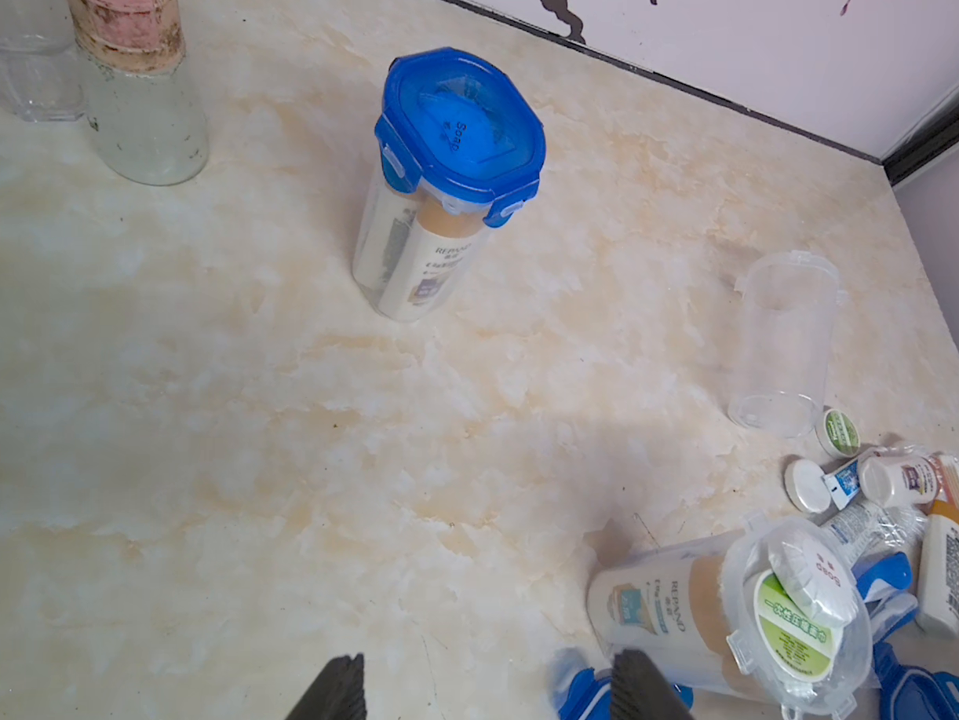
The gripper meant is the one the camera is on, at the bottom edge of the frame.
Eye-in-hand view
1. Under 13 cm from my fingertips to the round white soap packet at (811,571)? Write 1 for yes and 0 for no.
0
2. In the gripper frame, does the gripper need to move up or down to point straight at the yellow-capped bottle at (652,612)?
Down
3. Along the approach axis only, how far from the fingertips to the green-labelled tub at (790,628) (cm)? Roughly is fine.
Approximately 10 cm
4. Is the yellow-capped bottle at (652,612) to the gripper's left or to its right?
Right
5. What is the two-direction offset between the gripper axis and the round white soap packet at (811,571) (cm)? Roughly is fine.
Right by 15 cm and down by 9 cm
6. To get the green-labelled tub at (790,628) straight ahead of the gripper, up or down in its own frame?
Down
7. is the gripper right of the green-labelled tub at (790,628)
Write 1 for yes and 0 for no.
0
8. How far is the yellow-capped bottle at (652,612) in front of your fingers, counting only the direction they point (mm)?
Approximately 145 mm
